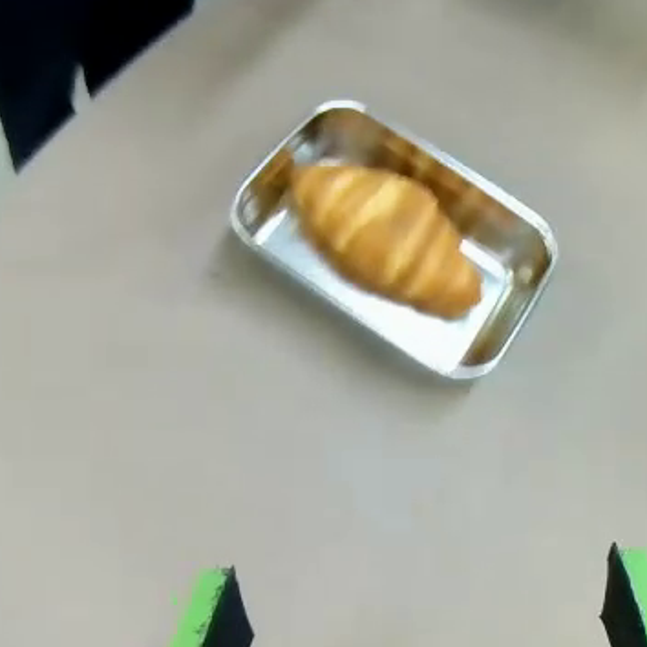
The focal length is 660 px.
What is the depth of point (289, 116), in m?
0.46
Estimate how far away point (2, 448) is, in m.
0.35
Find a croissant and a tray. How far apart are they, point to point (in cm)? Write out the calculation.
Croissant: at (381, 229), depth ≈ 40.3 cm
Tray: at (510, 243), depth ≈ 43.5 cm
Gap in the image plane ≈ 8.5 cm
Depth gap = 43.5 − 40.3 = 3.2 cm
Straight-line distance = √(gap in the image plane² + depth gap²) = √(8.5² + 3.2²) = 9.1 cm
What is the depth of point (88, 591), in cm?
34.1
